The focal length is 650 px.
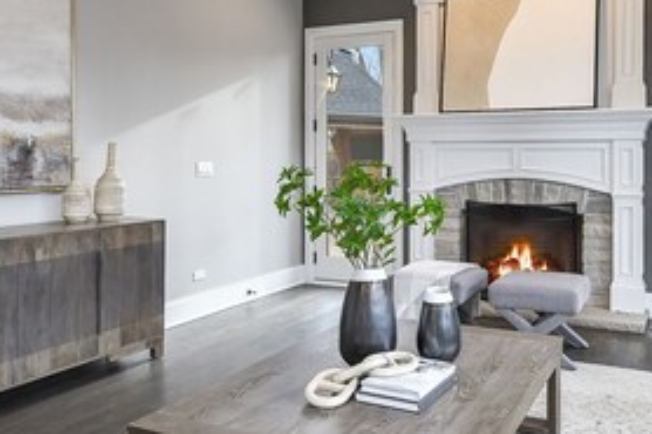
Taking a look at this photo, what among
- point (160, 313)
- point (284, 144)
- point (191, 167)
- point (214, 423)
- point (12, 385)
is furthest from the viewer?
point (284, 144)

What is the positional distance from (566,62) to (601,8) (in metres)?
0.48

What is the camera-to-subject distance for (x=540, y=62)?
4709mm

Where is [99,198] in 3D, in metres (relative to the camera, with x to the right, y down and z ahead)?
(-1.27, -0.13, 4.08)

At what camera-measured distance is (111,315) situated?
3871 millimetres

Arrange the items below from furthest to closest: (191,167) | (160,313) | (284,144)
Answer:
(284,144) → (191,167) → (160,313)

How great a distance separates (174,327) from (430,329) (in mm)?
2875

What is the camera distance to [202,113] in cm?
503

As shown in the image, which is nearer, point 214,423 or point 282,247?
point 214,423

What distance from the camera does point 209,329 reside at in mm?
4691

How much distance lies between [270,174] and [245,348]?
196 cm

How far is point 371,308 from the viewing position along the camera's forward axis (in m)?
2.22

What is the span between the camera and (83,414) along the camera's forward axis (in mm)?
3344

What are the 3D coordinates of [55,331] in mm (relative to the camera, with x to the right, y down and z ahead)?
(-1300, 545, 3582)

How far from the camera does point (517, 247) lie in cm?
508

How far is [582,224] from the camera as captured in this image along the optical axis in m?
4.73

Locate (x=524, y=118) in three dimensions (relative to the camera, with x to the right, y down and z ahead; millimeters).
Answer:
(1544, -766, 4829)

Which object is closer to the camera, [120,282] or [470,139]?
[120,282]

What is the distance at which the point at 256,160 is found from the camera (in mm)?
5605

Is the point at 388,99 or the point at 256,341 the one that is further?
the point at 388,99

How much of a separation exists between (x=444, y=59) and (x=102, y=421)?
3517 millimetres

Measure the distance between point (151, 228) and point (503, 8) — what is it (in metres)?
3.03

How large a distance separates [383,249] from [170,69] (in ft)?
9.86
